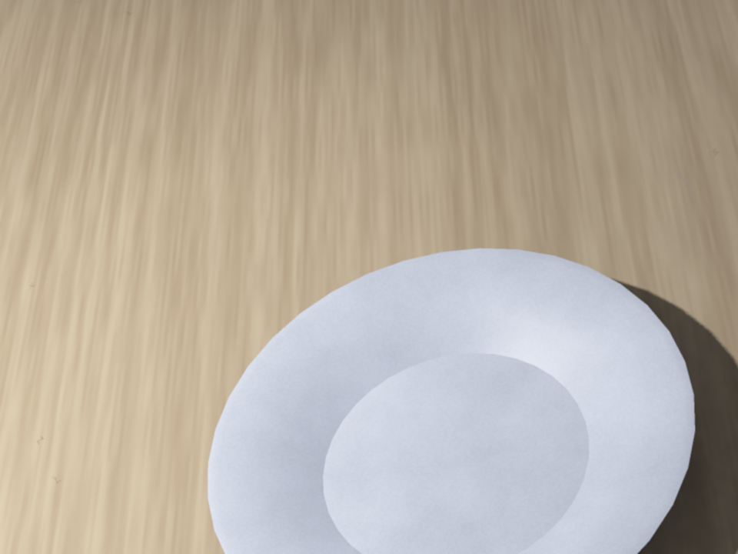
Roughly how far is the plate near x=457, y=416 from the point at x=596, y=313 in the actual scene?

5.3 centimeters

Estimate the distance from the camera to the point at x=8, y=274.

60.1 centimeters

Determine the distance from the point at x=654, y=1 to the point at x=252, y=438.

24.2 centimeters

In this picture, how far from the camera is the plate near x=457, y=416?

49.4 centimeters

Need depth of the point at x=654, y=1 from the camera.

61.2 centimeters

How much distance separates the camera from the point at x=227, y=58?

65.8 centimeters

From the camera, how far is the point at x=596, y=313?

49.4 centimeters

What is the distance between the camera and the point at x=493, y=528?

46.3 centimeters

